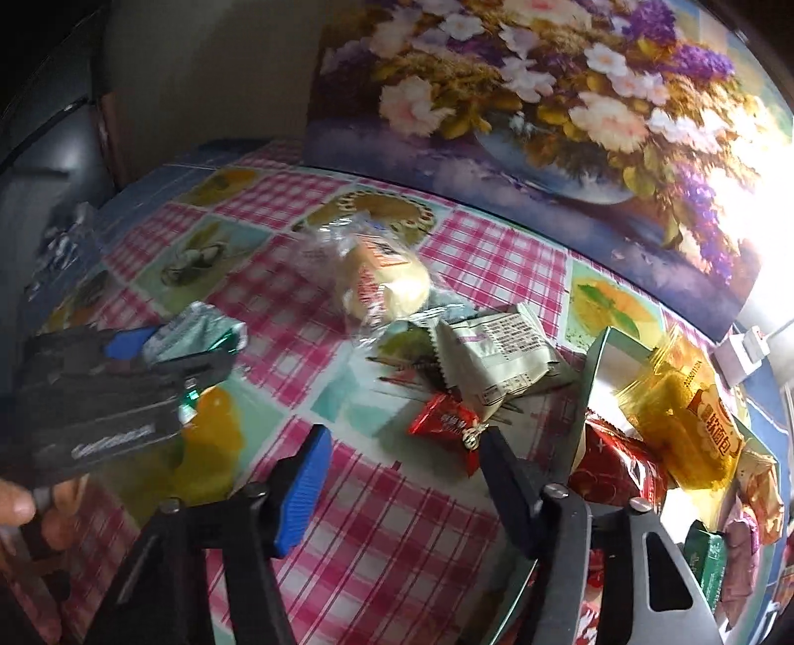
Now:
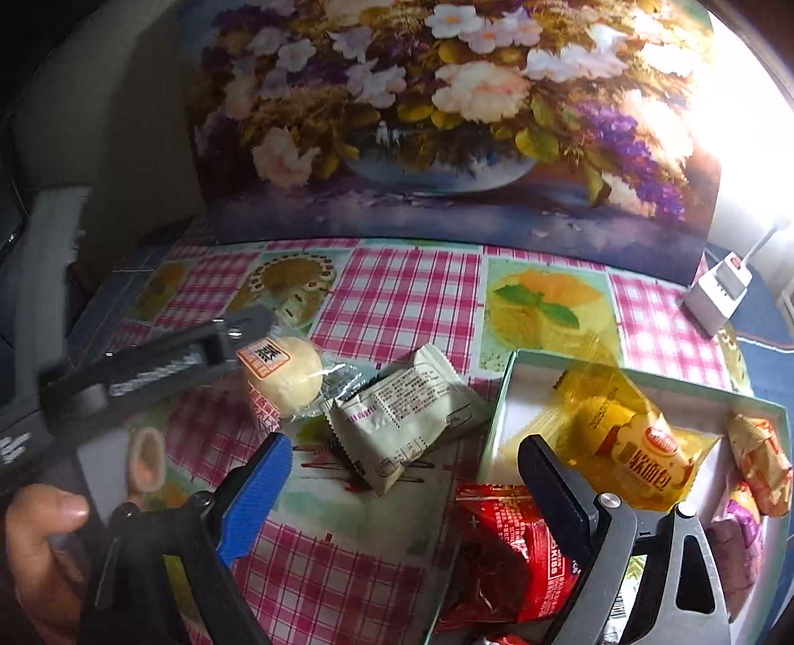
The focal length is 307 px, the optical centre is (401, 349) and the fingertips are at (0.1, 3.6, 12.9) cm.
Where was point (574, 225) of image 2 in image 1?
[646, 257]
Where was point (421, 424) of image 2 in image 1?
[527, 363]
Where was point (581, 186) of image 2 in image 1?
[662, 228]
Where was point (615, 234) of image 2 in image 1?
[674, 277]
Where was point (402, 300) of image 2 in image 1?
[500, 263]
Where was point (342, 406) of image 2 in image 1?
[450, 325]
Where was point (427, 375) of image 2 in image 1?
[529, 324]
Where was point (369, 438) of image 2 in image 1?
[479, 362]
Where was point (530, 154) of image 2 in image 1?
[631, 188]
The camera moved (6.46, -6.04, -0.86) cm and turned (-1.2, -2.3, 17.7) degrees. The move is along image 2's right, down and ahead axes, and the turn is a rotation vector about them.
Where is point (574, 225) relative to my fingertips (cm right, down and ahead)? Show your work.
Match in image 1: (646, 257)
Lens distortion: too large to triangulate
Depth ≈ 22.4 cm
Right of the camera ≈ 15.3 cm
Down from the camera ≈ -11.0 cm
From the fingertips = (right, down, depth) − fingertips = (15.3, -11.0, 22.4) − (0.1, 3.6, 12.9) = (15.2, -14.6, 9.5) cm
Would the fingertips close on that exact spot? no
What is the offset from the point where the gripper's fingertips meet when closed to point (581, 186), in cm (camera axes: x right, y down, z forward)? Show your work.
Match in image 1: (662, 228)
Lens distortion: too large to triangulate
Depth ≈ 19.9 cm
Right of the camera ≈ 15.2 cm
Down from the camera ≈ -13.8 cm
From the fingertips = (right, down, depth) − fingertips = (15.2, -13.8, 19.9) − (0.1, 3.6, 12.9) = (15.1, -17.4, 7.0) cm
Would the fingertips close on that exact spot? no
